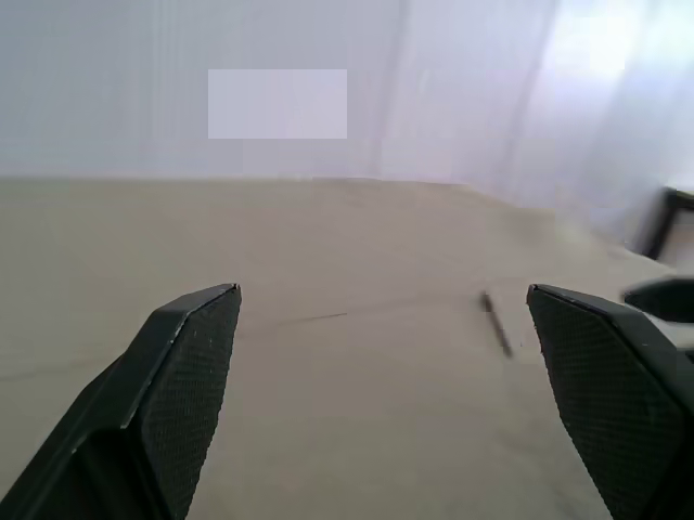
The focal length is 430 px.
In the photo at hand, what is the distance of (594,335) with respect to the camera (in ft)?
0.251

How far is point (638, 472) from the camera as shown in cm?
6.5

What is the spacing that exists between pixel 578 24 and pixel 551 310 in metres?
1.051

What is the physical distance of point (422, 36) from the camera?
0.769m

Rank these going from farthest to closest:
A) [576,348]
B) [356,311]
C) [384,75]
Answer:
[384,75] → [356,311] → [576,348]

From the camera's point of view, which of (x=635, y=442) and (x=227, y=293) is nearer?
(x=635, y=442)

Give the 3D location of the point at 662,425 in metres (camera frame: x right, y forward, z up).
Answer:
(0.046, 0.060, -0.023)

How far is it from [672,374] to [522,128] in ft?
3.274

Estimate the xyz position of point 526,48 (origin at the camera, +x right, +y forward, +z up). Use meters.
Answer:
(0.373, 0.862, 0.443)

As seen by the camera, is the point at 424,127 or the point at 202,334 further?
the point at 424,127

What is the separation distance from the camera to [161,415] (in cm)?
6.3

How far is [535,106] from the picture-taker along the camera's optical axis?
93.3 centimetres

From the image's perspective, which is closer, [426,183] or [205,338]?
[205,338]

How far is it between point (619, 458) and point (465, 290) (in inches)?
13.40

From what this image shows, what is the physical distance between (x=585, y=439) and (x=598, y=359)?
0.053 feet

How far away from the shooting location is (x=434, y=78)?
0.809m

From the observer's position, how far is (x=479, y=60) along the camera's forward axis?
0.832 meters

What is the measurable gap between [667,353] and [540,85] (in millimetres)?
1011

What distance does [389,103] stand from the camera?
79.5 cm

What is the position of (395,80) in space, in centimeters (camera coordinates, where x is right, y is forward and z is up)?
(9.3, 78.1, 33.7)

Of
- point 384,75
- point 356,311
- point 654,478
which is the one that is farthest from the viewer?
point 384,75

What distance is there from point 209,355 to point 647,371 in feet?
0.246

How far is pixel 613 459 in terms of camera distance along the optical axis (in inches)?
2.78
